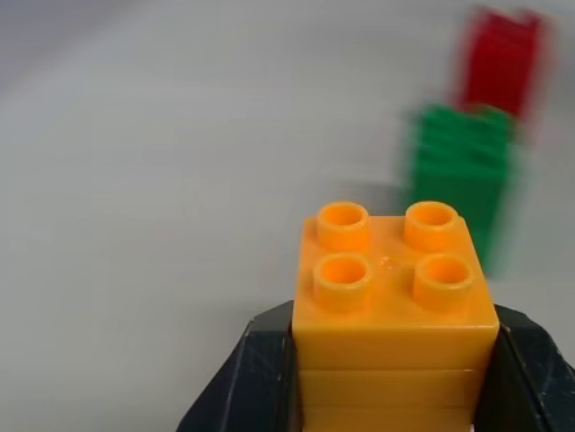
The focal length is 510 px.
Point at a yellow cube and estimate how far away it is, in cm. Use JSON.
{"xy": [392, 330], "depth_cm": 7.7}
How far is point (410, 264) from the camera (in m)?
0.088
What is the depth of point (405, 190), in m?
0.149
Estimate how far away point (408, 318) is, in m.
0.078
